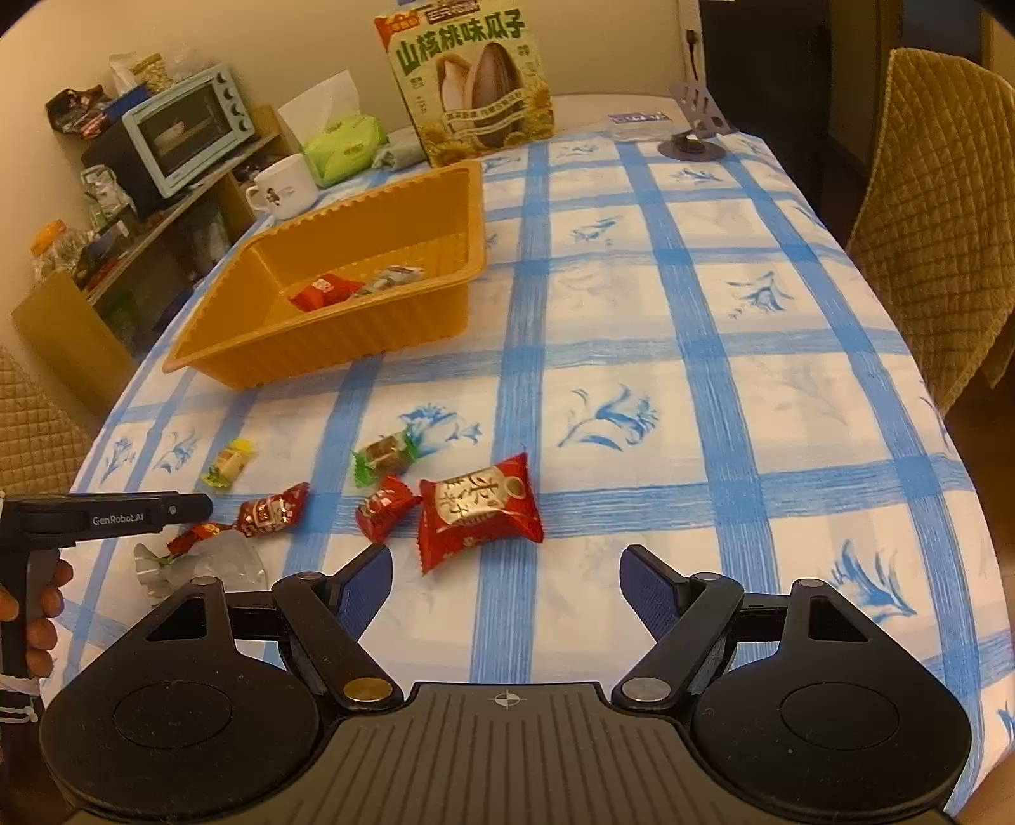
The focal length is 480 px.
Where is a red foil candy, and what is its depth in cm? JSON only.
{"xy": [484, 505], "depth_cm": 21.8}
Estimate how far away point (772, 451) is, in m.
0.231
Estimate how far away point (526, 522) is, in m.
0.216
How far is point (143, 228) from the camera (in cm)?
83.7
